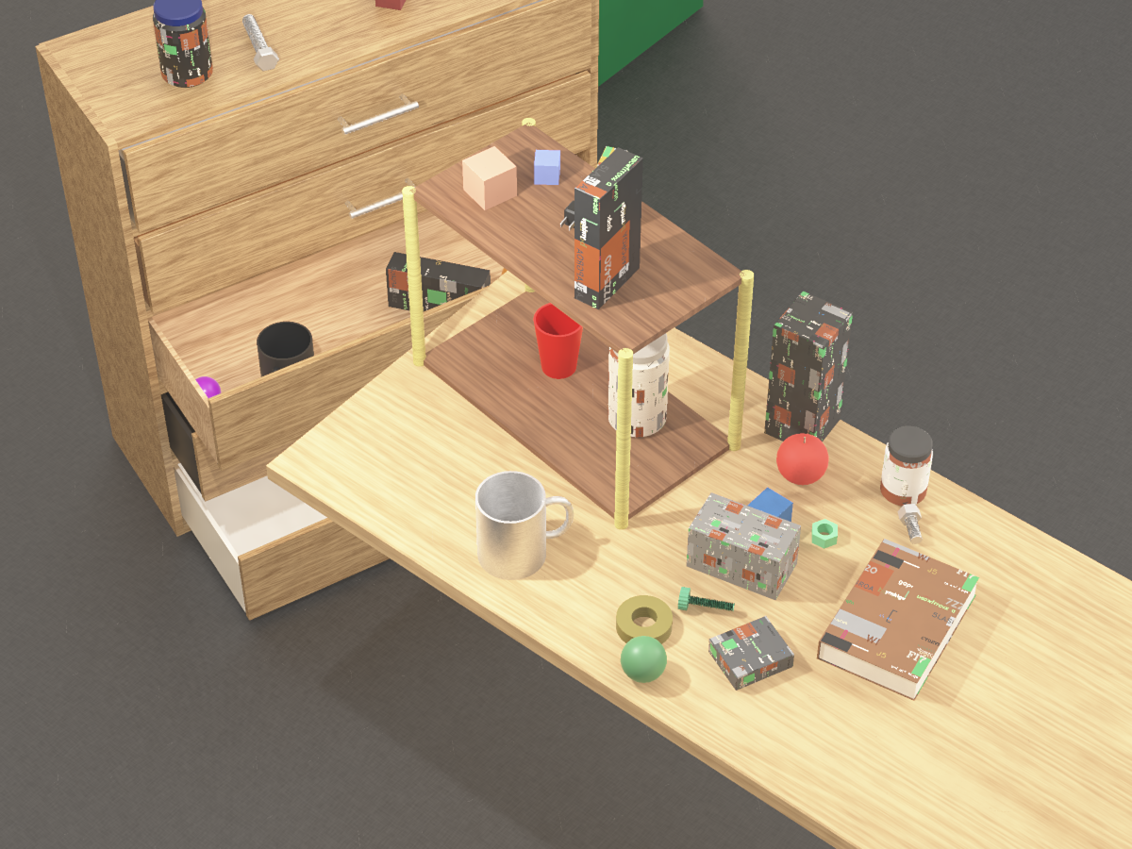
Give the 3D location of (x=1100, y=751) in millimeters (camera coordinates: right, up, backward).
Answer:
(635, -388, -2827)

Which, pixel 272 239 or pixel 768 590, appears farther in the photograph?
pixel 272 239

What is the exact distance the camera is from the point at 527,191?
3.059 m

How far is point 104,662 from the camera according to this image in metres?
3.824

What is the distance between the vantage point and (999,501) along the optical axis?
4.067 meters

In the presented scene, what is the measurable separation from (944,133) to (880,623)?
2.046 meters

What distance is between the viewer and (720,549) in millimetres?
2971

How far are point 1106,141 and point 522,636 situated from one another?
2.257m

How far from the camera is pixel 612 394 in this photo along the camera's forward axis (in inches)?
123.34

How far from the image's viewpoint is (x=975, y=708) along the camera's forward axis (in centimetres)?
287.1

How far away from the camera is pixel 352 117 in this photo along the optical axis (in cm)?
359.9

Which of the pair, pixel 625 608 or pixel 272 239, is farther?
pixel 272 239

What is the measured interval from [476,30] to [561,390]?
688 mm

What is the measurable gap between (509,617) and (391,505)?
0.246m

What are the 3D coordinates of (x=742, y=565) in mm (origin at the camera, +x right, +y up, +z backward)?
(221, -176, -2971)

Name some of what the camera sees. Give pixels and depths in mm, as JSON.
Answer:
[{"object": "ball", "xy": [643, 658], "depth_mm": 2859}, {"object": "box", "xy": [742, 545], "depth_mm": 2952}]

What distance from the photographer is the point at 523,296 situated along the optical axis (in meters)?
3.360

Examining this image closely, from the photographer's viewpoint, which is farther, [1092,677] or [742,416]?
[742,416]
